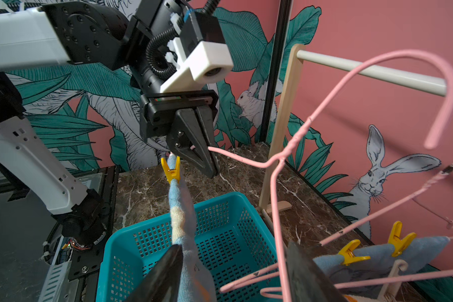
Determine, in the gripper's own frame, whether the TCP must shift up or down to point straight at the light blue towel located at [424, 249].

down

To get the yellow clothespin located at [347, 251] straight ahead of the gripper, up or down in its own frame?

down

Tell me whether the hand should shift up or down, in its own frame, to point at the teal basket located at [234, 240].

down

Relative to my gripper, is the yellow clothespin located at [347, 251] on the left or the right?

right

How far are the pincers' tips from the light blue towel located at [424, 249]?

34.1 cm

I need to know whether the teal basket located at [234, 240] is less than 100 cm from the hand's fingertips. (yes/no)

yes

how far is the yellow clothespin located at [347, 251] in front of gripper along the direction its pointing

9.7 cm

